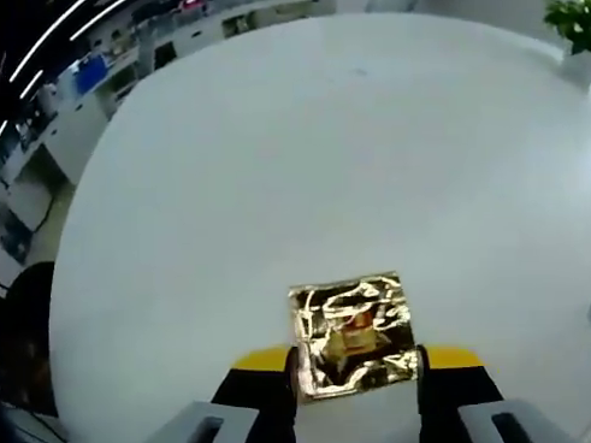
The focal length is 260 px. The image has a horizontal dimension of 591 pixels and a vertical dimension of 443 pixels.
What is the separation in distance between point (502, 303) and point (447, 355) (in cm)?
7.1

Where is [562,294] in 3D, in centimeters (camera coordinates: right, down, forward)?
(17.7, 4.7, 9.4)

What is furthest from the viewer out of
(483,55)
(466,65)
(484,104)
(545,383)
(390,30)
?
(390,30)

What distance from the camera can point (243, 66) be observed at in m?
0.394

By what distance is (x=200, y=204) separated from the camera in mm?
203

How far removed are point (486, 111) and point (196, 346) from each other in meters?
0.359

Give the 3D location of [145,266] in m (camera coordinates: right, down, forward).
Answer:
(-0.125, 0.033, 0.180)

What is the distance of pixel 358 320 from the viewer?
0.127 metres

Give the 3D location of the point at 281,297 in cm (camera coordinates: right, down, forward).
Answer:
(-0.9, 4.4, 14.4)

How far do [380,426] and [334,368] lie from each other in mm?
41

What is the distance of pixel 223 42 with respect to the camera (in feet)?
2.014

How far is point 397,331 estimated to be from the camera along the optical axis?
11.8 cm

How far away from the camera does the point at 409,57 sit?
32.7cm

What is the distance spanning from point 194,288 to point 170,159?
16.6cm

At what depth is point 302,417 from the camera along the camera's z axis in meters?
0.103

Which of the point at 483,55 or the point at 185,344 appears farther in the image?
the point at 483,55

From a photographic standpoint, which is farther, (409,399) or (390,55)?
(390,55)

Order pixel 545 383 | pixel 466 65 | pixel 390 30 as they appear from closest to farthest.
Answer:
pixel 545 383
pixel 466 65
pixel 390 30

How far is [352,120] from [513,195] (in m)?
0.162

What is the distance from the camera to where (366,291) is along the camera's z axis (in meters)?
0.135

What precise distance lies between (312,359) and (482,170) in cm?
19.3

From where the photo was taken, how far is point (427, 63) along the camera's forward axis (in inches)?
12.15

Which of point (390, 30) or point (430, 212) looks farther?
point (390, 30)
